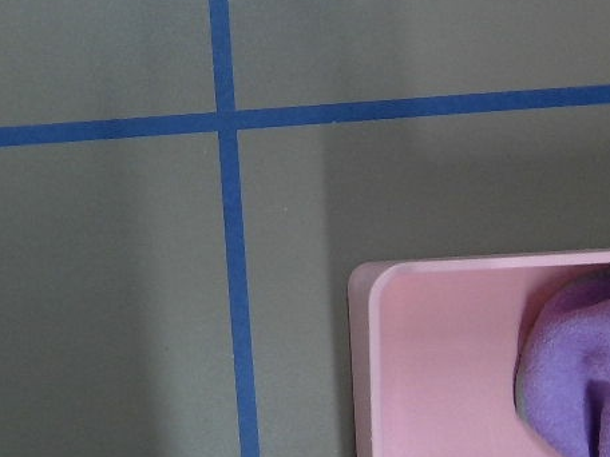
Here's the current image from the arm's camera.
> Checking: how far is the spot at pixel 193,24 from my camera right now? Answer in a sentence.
The range from the camera to the spot at pixel 193,24 is 31.9 centimetres.
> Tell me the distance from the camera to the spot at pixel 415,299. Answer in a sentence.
The scene depth at the spot at pixel 415,299 is 33.2 centimetres.
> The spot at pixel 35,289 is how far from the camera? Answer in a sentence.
The spot at pixel 35,289 has a depth from the camera of 31.5 centimetres.
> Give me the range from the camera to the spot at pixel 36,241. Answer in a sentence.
Looking through the camera, the spot at pixel 36,241 is about 31.5 centimetres away.
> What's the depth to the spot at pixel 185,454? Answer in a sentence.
The camera sees the spot at pixel 185,454 at a depth of 32.6 centimetres.
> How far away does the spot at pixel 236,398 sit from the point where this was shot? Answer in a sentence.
Measured from the camera, the spot at pixel 236,398 is 32.8 centimetres away.
